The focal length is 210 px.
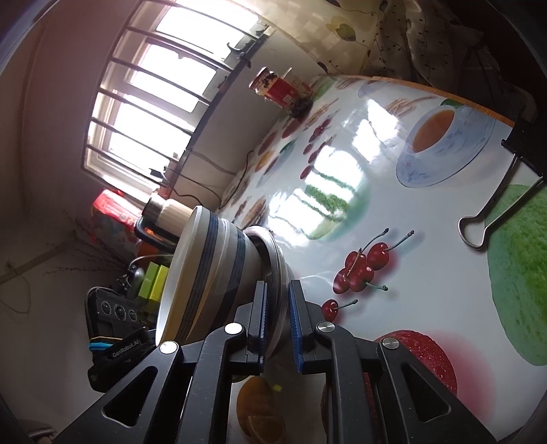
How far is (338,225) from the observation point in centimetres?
17.1

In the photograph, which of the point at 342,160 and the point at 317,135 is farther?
the point at 317,135

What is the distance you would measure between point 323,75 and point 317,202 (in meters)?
0.491

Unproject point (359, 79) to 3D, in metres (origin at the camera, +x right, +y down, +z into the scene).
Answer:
(0.139, -0.246, 0.253)

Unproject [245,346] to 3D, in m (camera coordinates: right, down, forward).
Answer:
(-0.011, 0.046, 0.074)

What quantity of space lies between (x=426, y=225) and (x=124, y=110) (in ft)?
3.398

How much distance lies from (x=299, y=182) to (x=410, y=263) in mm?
193

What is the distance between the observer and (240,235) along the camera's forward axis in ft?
0.453

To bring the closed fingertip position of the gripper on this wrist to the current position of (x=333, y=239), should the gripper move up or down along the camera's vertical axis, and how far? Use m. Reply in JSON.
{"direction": "up", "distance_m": 0.030}

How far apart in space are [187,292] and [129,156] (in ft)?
3.217

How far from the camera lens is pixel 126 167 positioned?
0.739 meters

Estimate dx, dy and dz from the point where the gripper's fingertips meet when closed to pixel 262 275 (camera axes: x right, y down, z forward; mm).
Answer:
(-8, -7, 12)

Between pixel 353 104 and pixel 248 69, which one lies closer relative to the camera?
pixel 353 104

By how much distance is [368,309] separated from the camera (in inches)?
4.37

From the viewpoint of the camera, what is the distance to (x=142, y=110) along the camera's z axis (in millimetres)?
596

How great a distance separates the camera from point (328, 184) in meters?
0.211

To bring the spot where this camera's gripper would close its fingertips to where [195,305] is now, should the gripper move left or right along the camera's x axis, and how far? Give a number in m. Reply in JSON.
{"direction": "left", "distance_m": 0.044}

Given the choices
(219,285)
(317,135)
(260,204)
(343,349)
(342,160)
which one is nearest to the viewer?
(343,349)

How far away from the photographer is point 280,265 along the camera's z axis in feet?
0.434

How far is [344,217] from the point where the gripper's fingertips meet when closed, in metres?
0.086

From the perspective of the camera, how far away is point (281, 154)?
1.311ft

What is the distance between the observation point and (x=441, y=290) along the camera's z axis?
0.077 metres

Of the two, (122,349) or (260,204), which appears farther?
(260,204)

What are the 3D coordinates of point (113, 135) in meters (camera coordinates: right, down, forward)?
(-0.765, -0.461, 0.711)

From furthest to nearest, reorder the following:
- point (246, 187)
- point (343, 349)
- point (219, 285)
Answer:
point (246, 187) → point (219, 285) → point (343, 349)

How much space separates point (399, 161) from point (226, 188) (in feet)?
2.472

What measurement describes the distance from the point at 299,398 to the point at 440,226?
0.473 feet
